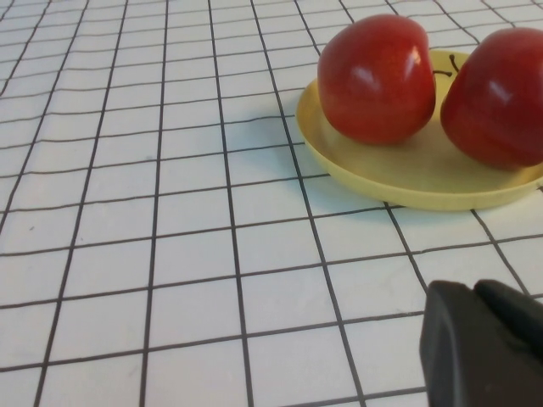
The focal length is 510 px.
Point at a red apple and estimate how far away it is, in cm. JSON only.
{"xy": [376, 82], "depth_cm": 31.0}
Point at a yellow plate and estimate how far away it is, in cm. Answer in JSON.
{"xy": [425, 173], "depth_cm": 33.4}
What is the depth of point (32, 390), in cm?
23.9
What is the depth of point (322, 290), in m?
0.27
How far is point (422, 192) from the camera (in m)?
0.29
